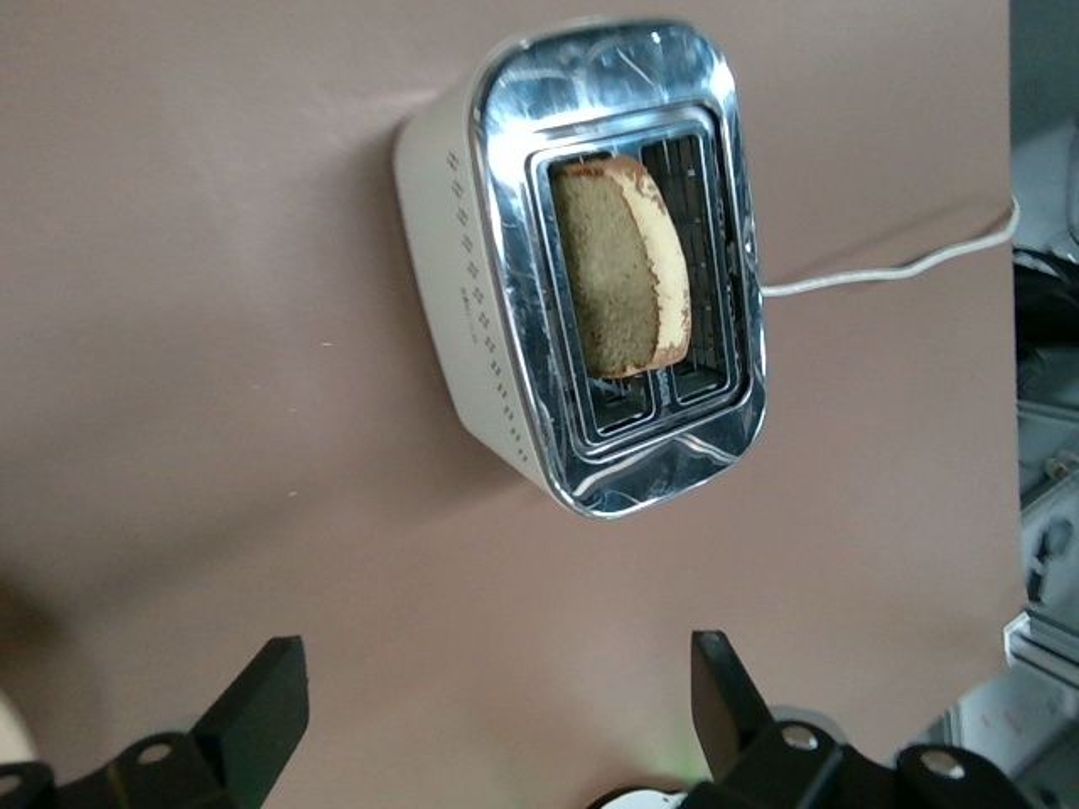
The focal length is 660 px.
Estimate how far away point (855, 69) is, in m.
0.585
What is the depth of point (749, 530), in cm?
65.2
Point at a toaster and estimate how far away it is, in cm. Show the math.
Position in the image: (459, 270)
Opposite edges: (546, 32), (633, 510)
Apparent size = sqrt((633 - 546)**2 + (510 - 32)**2) = 486 px
Physical size ~ 24.1 cm
Distance from the camera = focal length * physical size / apparent size = 660 * 24.1 / 486 = 32.7 cm
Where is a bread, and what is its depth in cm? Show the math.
Position in the image: (622, 268)
Opposite edges: (605, 160), (646, 371)
Apparent size = sqrt((646 - 605)**2 + (371 - 160)**2) = 215 px
Physical size ~ 10.0 cm
Distance from the camera = focal length * physical size / apparent size = 660 * 10.0 / 215 = 30.7 cm
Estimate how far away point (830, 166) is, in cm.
59.6
